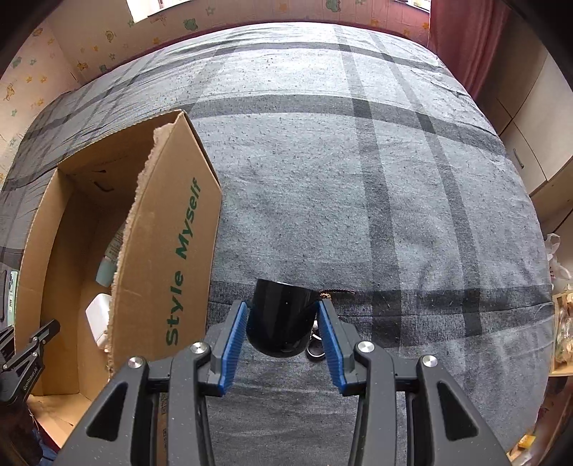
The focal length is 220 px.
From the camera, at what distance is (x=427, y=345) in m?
0.163

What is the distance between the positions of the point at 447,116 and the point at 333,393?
0.479 m

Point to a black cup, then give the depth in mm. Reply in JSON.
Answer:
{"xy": [279, 317], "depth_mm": 111}

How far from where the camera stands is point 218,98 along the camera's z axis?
0.309 metres

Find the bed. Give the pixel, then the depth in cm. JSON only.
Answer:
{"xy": [358, 179], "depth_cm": 23.2}

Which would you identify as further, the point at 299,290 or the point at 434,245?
the point at 434,245

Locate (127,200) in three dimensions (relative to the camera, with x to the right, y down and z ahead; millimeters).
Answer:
(-205, -64, 234)

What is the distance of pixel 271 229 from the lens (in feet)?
0.722

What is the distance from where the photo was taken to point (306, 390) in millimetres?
164

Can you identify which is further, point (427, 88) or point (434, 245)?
point (427, 88)

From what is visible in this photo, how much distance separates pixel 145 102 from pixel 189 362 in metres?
0.548

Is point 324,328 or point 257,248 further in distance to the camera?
point 257,248

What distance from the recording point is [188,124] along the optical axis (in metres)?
0.142

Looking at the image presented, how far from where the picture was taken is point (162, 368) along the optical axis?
0.067 m

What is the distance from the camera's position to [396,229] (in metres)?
0.209

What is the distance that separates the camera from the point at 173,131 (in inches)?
4.88

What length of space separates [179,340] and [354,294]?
0.152 metres

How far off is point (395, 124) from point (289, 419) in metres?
0.397

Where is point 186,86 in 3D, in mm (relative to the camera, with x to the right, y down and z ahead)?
(-205, -345, 342)
